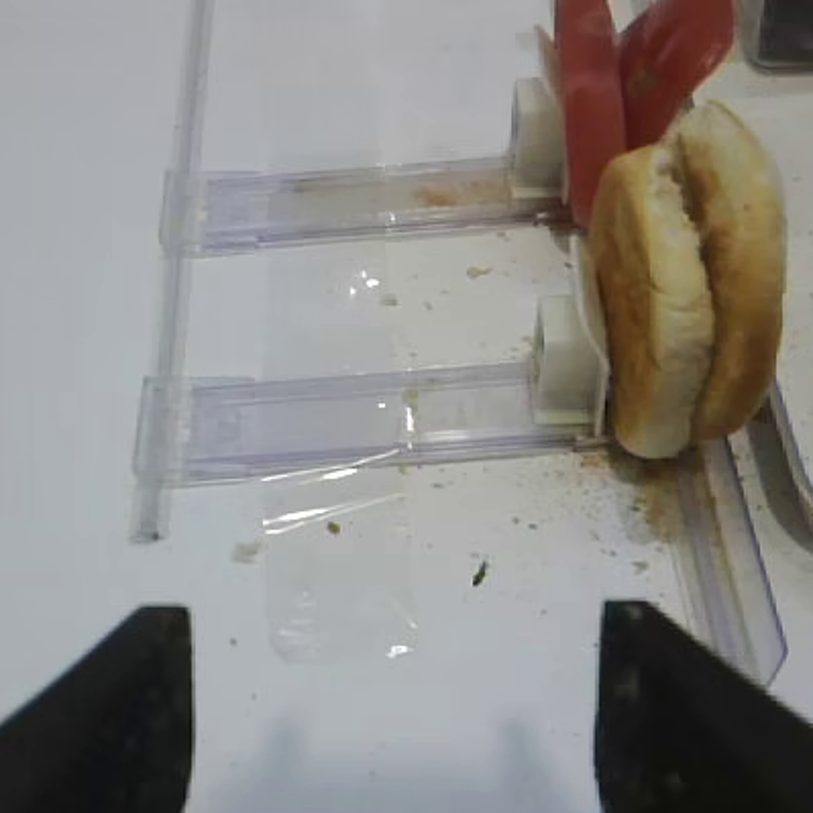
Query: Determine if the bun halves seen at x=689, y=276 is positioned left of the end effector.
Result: No
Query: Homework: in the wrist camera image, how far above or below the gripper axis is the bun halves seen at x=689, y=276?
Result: Up by 1.8 centimetres
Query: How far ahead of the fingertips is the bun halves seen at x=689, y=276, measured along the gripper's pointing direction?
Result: 14.4 centimetres
